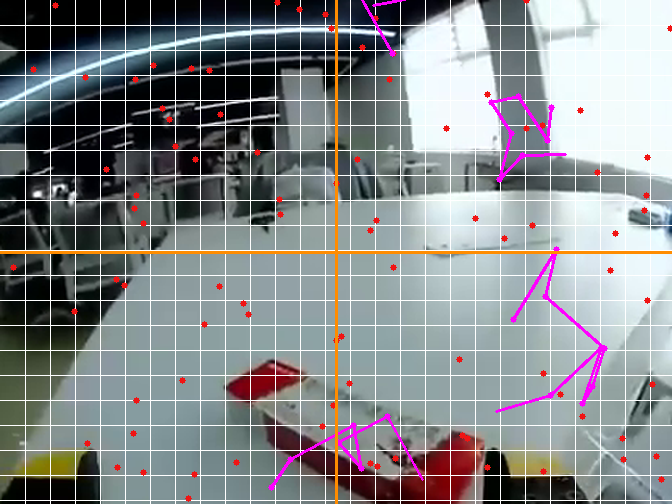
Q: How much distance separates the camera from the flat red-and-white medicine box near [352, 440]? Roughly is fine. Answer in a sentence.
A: The distance between the camera and the flat red-and-white medicine box near [352, 440] comes out to 14 centimeters.
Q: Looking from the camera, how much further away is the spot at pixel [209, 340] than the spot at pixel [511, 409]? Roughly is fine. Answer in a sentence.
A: Depth-wise, the spot at pixel [209, 340] exceeds the spot at pixel [511, 409] by 11 centimeters.
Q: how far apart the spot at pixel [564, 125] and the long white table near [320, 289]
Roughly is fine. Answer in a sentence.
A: The spot at pixel [564, 125] and the long white table near [320, 289] sit about 306 centimeters from each other.
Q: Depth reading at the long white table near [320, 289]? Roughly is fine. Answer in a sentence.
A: As far as I can tell, the long white table near [320, 289] is 39 centimeters from the camera.
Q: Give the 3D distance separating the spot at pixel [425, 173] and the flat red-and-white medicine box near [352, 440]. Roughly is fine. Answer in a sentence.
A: The flat red-and-white medicine box near [352, 440] lies at a distance from the spot at pixel [425, 173] of about 363 centimeters.
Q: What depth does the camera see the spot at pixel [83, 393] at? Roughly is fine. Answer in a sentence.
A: The z-distance from the camera to the spot at pixel [83, 393] is 20 centimeters.
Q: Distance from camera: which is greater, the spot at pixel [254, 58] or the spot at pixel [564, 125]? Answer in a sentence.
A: Of the spot at pixel [254, 58] and the spot at pixel [564, 125], the one sitting further away is the spot at pixel [254, 58].
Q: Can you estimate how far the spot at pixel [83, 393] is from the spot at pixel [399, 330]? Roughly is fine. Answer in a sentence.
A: Measured in 3D, the distance from the spot at pixel [399, 330] to the spot at pixel [83, 393] is 27 centimeters.
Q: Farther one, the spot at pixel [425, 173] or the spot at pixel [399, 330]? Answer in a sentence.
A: Between the spot at pixel [425, 173] and the spot at pixel [399, 330], the more distant from the lens is the spot at pixel [425, 173].
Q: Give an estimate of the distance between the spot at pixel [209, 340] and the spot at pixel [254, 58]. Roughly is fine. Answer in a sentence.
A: The 3D distance between the spot at pixel [209, 340] and the spot at pixel [254, 58] comes to 559 centimeters.
